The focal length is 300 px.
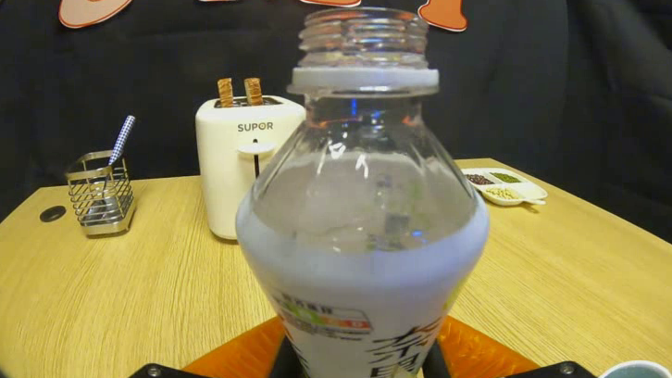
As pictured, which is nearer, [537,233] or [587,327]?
[587,327]

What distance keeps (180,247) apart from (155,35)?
0.437 m

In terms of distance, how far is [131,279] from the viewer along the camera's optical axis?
0.223 meters

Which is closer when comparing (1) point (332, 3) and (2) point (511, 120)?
(1) point (332, 3)

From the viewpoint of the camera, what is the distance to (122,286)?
209mm

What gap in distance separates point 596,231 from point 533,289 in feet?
0.946

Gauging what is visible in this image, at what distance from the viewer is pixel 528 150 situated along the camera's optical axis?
81.2 centimetres

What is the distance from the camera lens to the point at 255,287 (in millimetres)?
240

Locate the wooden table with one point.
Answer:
[115, 305]

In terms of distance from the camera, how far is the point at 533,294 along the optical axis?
23.9cm

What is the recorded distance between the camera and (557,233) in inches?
14.52

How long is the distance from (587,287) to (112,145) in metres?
0.790

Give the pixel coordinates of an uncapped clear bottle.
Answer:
[360, 241]

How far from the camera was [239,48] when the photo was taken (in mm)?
472

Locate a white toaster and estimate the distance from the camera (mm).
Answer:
[240, 161], 257 mm

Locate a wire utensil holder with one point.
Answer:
(101, 198)

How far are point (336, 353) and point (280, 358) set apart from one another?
38 millimetres

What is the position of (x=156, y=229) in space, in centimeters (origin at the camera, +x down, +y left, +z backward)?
(5.4, 21.3, -31.2)

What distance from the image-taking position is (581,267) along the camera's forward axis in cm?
28.2

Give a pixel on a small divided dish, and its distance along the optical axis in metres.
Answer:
(504,186), 0.491 metres

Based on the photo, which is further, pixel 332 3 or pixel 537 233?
pixel 332 3

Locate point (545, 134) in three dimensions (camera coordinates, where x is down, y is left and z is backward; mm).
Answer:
(-207, -686, -813)
